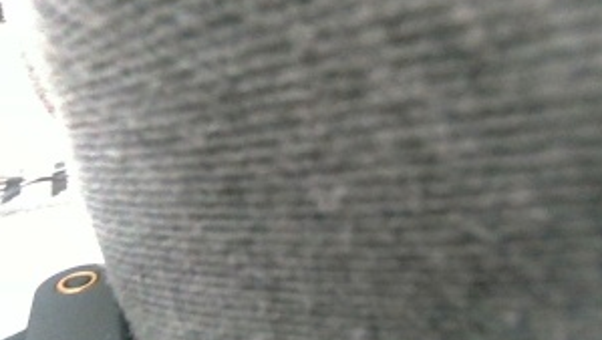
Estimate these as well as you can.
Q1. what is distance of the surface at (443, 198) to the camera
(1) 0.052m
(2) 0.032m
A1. (1) 0.052m

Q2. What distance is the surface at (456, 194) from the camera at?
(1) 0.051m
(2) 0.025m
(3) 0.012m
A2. (1) 0.051m

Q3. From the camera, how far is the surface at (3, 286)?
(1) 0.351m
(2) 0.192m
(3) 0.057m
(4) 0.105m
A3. (1) 0.351m

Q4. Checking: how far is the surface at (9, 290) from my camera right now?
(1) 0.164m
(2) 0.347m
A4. (2) 0.347m

